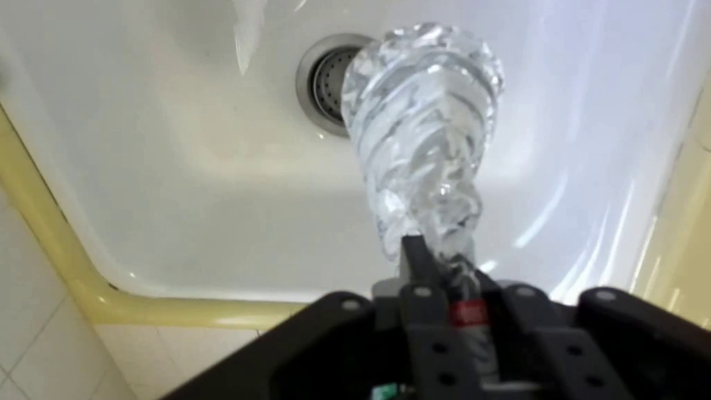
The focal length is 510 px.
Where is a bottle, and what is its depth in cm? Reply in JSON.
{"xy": [423, 76], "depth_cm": 16.9}
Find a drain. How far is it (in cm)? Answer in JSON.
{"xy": [328, 57], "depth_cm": 50.0}
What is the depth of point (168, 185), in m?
0.560
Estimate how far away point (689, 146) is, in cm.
31.5
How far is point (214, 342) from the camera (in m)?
0.518
